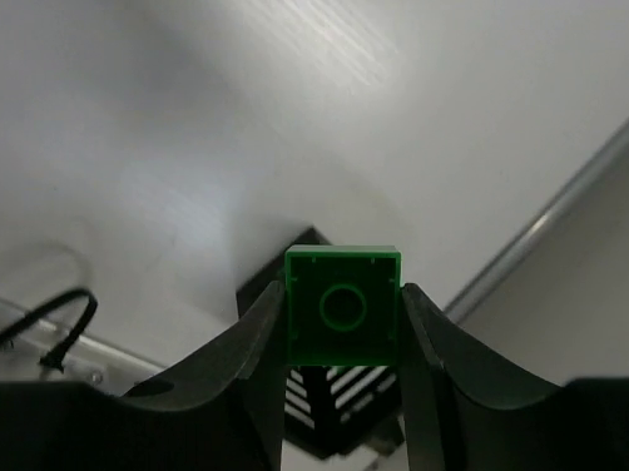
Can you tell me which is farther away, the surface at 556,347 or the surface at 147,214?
surface at 556,347
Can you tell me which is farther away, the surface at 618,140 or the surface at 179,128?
surface at 618,140
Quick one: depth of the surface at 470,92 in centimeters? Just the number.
31.7
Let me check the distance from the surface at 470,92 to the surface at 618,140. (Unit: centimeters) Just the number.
14.7
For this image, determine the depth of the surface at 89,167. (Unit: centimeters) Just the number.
29.4
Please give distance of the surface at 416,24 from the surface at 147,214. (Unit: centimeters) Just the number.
20.3
